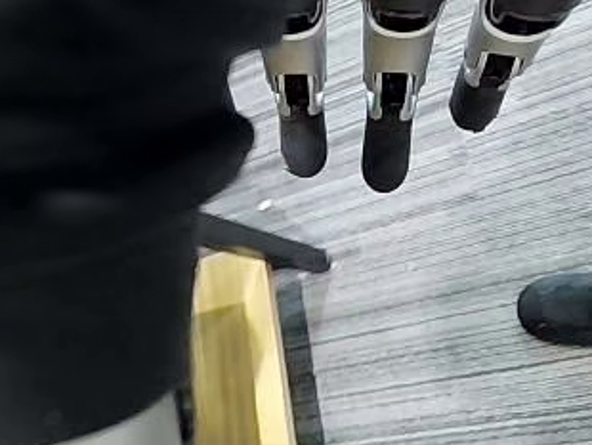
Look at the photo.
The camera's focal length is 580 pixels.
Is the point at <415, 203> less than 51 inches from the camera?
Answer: yep
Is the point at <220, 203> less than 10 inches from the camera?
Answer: nope
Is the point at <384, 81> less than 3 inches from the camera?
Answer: nope
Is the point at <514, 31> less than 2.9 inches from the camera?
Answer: nope
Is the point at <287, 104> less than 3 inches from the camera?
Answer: nope
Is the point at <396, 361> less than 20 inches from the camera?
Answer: nope
